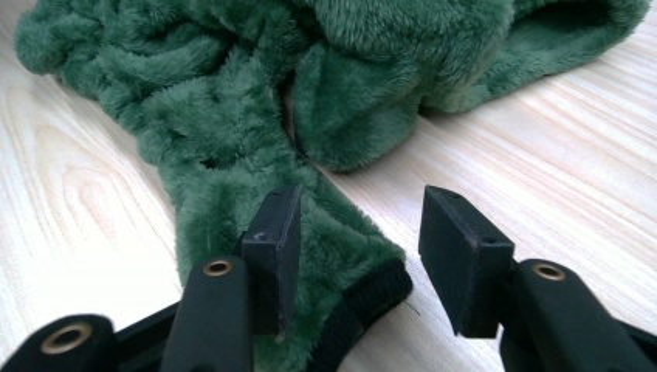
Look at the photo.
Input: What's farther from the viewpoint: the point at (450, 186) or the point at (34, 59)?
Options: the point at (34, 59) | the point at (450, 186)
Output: the point at (34, 59)
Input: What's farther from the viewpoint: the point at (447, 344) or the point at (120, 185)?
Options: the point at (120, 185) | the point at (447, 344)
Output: the point at (120, 185)
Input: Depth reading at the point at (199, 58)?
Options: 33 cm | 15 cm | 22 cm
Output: 15 cm
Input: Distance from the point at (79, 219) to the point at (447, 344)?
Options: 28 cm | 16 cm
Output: 16 cm
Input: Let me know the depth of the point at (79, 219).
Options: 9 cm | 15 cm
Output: 15 cm
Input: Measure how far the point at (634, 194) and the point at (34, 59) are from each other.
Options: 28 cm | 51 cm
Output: 28 cm
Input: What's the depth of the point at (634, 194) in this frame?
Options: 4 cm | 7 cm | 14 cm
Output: 14 cm
